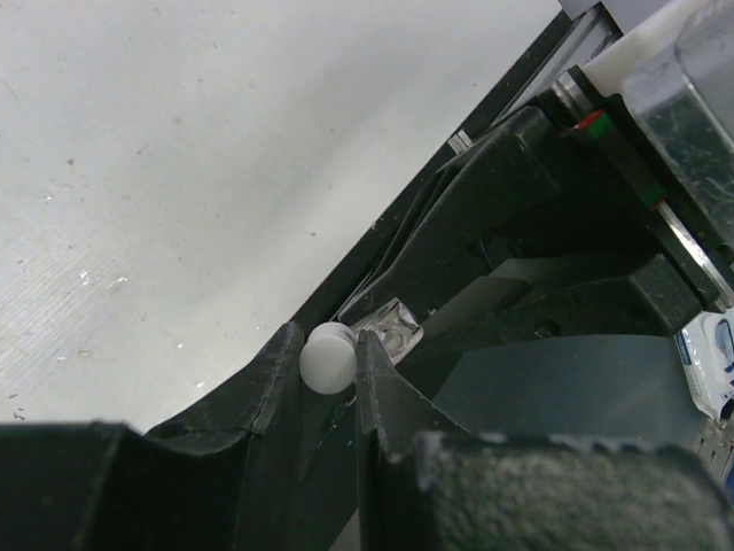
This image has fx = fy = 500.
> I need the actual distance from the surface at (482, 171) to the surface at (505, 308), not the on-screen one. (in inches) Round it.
About 2 inches apart.
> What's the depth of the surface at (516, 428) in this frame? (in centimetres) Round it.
It's about 56 centimetres away.
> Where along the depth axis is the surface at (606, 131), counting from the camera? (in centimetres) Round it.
13 centimetres, roughly.
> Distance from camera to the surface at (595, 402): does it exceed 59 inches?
nope
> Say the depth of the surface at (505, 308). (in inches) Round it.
I'd say 7 inches.
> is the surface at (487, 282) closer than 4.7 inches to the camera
nope
